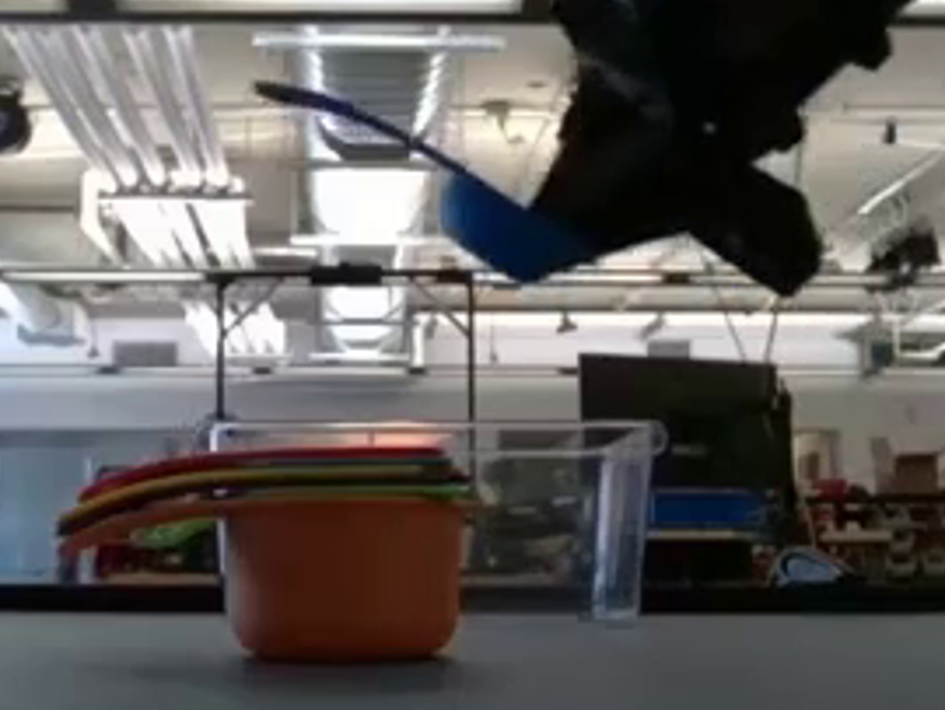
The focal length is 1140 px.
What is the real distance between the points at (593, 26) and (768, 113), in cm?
8.7
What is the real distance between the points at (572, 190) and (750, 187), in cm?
7.8
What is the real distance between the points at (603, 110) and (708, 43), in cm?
4.4
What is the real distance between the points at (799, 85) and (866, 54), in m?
0.033
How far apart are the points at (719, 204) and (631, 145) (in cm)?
4.4
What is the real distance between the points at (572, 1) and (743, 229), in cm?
11.1
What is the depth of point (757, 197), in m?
0.423
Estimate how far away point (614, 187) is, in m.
0.381
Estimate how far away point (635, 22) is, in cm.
37.7
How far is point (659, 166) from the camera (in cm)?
37.8
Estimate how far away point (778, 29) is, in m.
0.363
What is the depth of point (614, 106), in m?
0.395
